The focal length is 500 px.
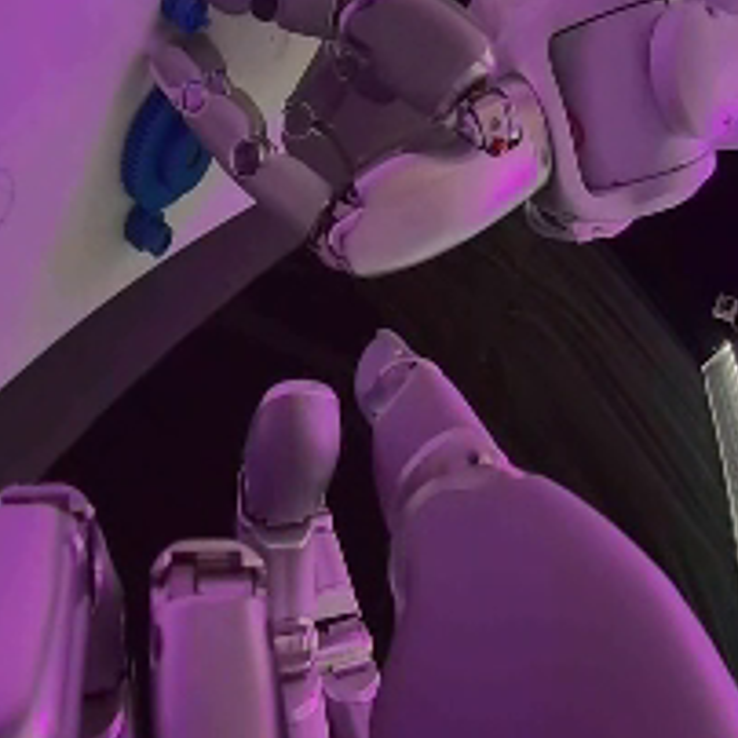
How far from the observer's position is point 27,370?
237 millimetres

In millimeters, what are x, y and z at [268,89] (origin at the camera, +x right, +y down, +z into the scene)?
(-66, -147, 309)

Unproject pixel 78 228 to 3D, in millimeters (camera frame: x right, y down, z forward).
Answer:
(-140, -61, 221)

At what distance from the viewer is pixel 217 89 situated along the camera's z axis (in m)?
0.19

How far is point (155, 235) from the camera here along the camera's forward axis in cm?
25.9

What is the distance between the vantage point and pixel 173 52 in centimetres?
19.7

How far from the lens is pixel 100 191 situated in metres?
0.22

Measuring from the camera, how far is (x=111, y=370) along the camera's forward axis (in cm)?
32.9

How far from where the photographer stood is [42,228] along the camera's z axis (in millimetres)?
197

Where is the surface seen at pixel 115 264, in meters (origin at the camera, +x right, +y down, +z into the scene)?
(-0.143, -0.053, 0.266)

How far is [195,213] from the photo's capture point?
1.067 ft

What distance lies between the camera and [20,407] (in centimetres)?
24.3

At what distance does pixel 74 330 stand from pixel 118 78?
12.3 cm
